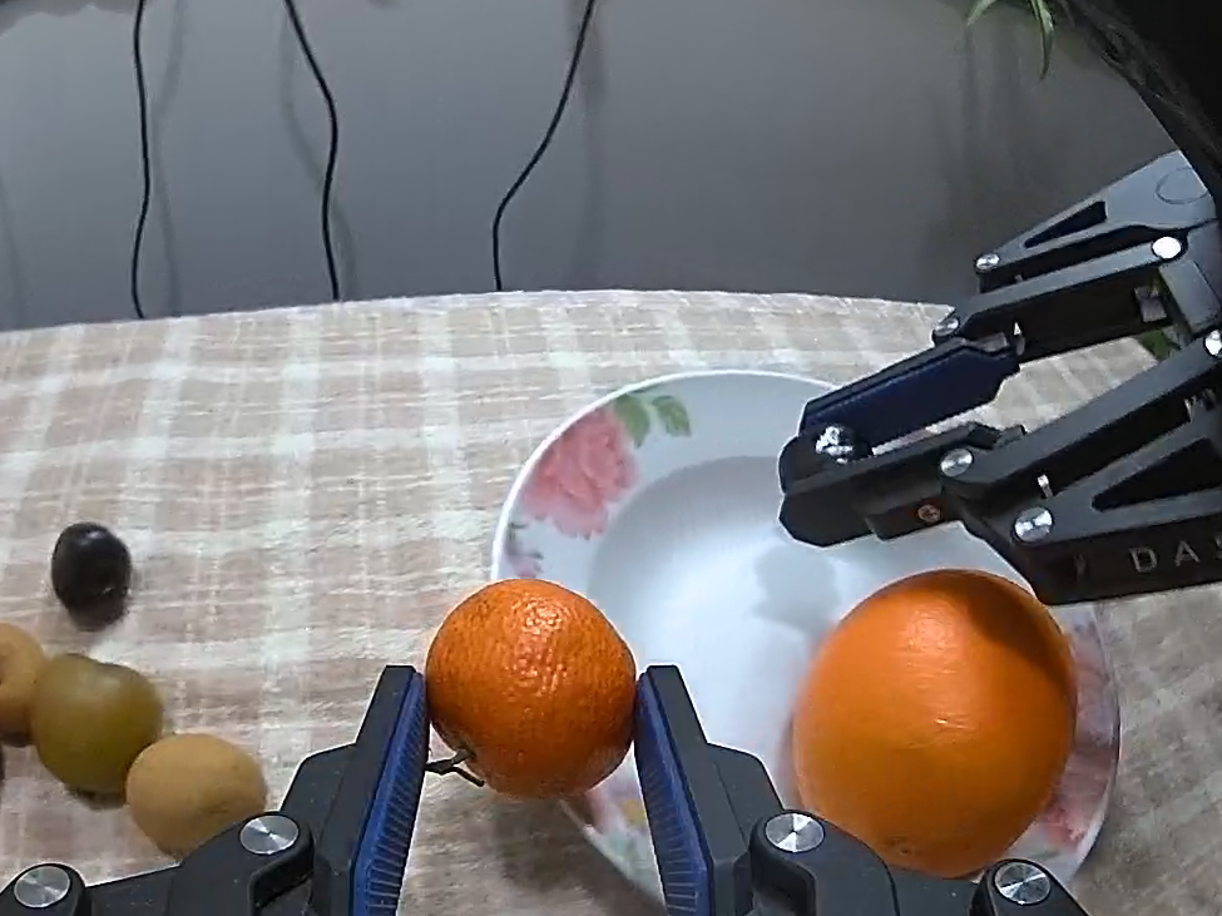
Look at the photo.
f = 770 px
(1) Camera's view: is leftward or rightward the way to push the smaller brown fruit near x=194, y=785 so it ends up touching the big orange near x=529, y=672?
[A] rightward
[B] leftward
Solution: A
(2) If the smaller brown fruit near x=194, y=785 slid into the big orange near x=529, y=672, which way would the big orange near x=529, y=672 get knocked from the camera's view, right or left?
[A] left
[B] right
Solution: B
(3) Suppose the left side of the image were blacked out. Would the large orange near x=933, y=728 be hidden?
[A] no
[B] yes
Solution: A
